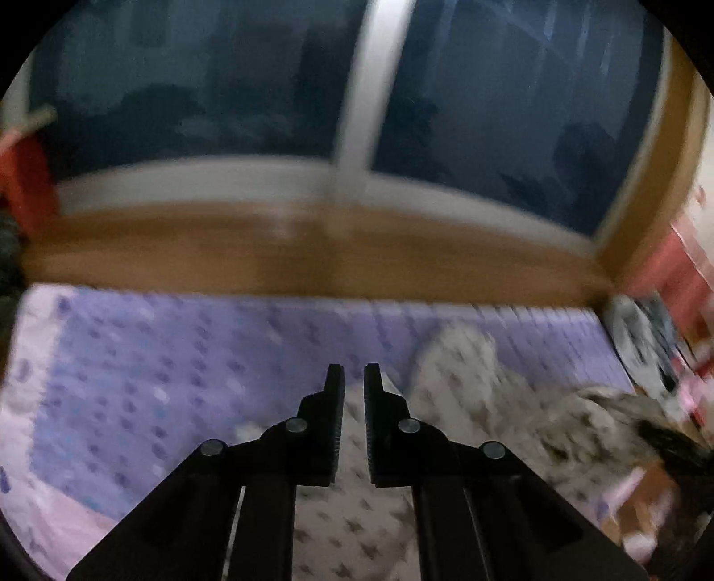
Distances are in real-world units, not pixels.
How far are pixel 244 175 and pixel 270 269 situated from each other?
157 mm

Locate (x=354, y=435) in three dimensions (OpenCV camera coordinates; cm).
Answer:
(-0.2, 12.0, 22.6)

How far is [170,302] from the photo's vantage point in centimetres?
28.1

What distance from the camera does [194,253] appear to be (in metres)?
0.267

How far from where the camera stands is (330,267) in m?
0.310

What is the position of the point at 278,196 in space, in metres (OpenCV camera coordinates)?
(-0.109, -0.147, 0.352)

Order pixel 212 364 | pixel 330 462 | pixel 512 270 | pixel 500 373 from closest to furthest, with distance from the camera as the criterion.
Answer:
pixel 330 462 < pixel 212 364 < pixel 500 373 < pixel 512 270

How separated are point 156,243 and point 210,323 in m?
0.115

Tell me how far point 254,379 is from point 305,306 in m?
0.108

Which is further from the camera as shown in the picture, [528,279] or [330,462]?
[528,279]

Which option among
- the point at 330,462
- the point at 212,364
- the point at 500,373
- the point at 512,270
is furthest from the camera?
the point at 512,270

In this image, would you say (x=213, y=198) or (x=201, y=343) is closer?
(x=201, y=343)

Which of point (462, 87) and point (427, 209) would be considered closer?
point (462, 87)

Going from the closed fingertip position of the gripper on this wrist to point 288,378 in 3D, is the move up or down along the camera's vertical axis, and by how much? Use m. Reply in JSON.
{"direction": "down", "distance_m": 0.041}

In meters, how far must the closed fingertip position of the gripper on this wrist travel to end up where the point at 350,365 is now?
0.156

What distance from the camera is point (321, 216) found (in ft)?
1.083

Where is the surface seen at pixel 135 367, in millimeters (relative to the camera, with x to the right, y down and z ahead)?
(-239, 71, 219)

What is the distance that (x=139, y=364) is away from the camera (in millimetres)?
223

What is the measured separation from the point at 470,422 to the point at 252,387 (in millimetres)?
227

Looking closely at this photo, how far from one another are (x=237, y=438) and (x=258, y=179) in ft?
1.064

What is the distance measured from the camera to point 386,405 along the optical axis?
0.316 ft

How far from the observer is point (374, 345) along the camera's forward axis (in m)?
0.306

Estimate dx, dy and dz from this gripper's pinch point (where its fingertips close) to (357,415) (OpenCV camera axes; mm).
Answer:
(1, 71, 109)

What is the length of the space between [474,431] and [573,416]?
179mm

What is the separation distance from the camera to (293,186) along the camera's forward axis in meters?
0.357

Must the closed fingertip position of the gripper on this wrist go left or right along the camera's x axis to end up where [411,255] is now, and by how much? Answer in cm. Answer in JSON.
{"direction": "right", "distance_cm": 6.6}

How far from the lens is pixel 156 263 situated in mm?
262
